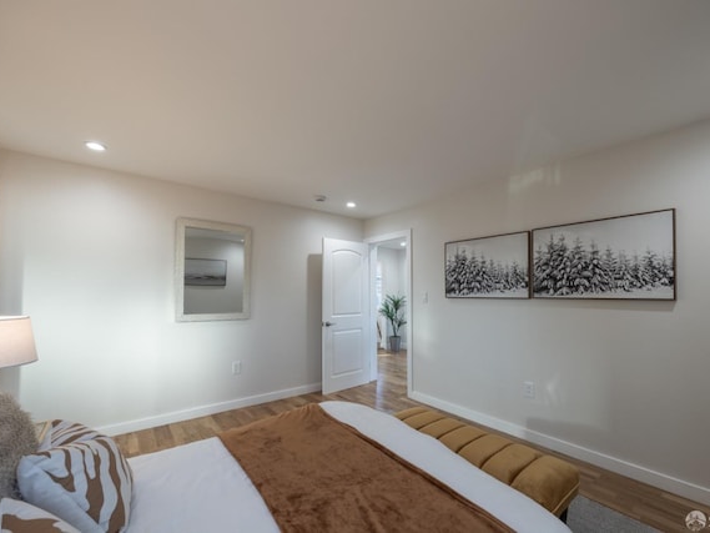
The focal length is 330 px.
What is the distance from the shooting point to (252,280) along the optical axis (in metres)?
3.93

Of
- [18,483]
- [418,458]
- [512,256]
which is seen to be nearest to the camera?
[18,483]

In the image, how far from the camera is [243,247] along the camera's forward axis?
12.7 ft

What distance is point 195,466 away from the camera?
59.4 inches

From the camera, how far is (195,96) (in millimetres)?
1938

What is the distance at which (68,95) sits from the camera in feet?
6.44

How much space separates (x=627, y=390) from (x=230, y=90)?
3.28m

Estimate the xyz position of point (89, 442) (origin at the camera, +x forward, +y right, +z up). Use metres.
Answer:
(1.25, -0.96, -0.64)

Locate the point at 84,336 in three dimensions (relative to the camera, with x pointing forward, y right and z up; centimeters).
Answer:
(300, -235, -61)

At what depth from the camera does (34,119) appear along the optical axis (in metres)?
2.25

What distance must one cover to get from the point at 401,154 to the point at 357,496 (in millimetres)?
2284

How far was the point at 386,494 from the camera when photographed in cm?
124

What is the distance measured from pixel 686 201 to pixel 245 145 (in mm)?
3113

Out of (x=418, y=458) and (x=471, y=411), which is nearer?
(x=418, y=458)

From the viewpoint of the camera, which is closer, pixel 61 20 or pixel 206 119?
pixel 61 20

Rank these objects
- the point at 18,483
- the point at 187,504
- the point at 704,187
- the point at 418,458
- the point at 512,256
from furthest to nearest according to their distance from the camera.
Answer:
the point at 512,256 → the point at 704,187 → the point at 418,458 → the point at 187,504 → the point at 18,483

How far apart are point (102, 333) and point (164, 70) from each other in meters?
2.46

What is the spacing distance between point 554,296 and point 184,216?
3.63m

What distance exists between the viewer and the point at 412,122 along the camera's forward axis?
7.08ft

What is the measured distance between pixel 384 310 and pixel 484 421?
414 cm

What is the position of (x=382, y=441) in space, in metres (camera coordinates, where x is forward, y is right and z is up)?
(1.70, 0.15, -0.90)

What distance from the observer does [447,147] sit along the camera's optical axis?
251 centimetres
